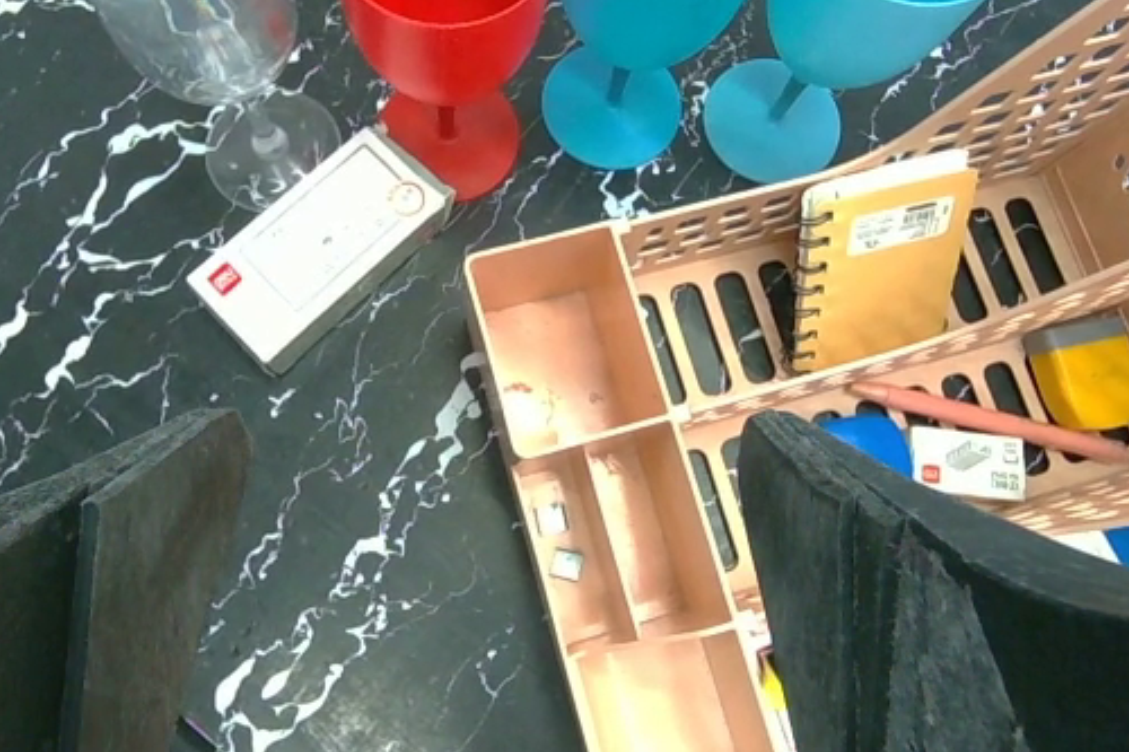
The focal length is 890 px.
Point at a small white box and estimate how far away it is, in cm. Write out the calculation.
Position in the image: (965, 464)
Edges: (914, 457), (1024, 471)
Size in the image = √((1024 - 914)² + (471 - 457)²) = 111 px
Real size ≈ 5.2 cm
Depth = focal length × real size / size in the image = 890 × 5.2 / 111 = 41.7 cm
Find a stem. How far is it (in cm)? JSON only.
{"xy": [784, 105], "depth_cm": 45.4}
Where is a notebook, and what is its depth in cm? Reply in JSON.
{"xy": [884, 229], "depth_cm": 38.5}
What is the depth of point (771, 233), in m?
0.437
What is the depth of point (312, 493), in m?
0.414
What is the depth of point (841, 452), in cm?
11.8
